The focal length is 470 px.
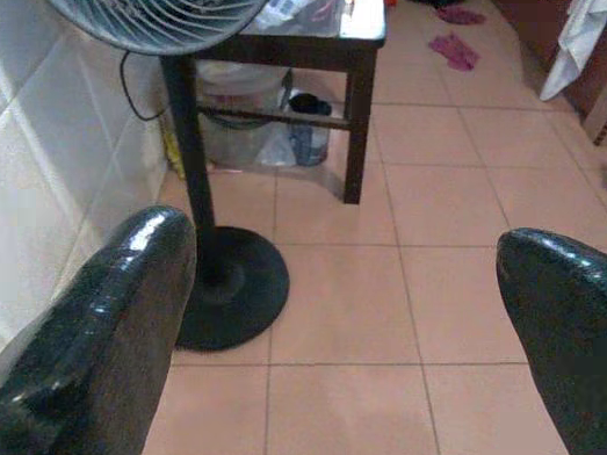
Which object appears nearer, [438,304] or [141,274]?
[141,274]

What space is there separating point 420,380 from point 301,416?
21.8 cm

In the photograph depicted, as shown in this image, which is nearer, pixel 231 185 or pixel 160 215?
pixel 160 215

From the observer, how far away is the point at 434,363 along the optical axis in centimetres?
85.6

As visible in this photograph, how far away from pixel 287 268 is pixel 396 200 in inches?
12.84

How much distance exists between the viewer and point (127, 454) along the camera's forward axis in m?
0.073

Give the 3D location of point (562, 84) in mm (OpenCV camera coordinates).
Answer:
(770, -427, 1361)

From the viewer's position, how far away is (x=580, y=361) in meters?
0.074

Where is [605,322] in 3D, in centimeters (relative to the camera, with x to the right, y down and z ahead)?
(4.3, 1.4, 6.7)

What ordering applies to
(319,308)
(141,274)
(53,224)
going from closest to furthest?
(141,274) < (53,224) < (319,308)

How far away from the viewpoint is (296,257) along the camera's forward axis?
982 mm

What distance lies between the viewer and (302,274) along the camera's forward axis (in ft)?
3.137

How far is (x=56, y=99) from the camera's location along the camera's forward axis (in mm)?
597

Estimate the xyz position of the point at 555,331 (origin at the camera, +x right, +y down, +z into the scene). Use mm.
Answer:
(43, 18, 81)

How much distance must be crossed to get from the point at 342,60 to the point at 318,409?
1.963 ft

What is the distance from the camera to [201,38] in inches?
18.05

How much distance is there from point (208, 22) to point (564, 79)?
1.267m

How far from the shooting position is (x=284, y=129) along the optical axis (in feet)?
3.498

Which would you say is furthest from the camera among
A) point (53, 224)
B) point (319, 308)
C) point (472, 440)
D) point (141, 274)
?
point (319, 308)

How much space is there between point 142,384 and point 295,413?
774 millimetres

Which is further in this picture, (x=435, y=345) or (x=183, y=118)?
(x=435, y=345)

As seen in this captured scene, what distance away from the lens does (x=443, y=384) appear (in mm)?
835

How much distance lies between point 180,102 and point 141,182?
0.359 metres
